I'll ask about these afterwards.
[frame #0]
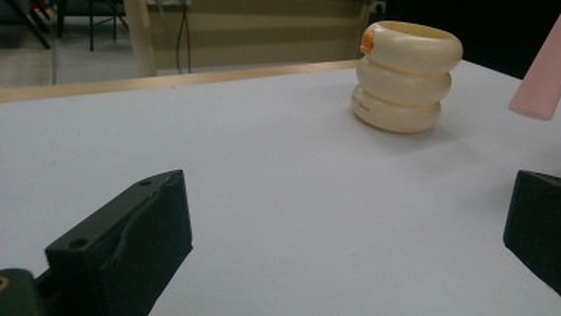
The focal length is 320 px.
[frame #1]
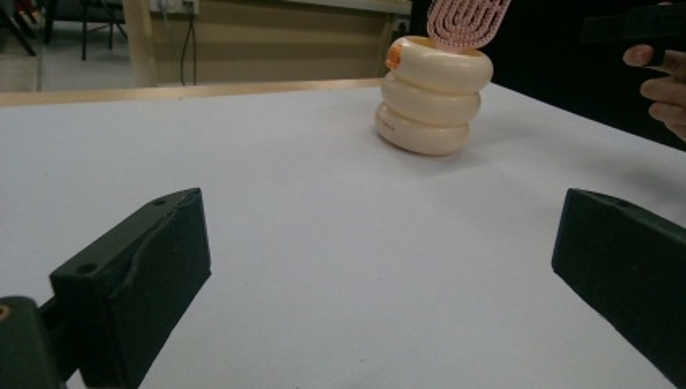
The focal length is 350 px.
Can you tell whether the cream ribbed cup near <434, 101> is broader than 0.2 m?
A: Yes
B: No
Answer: B
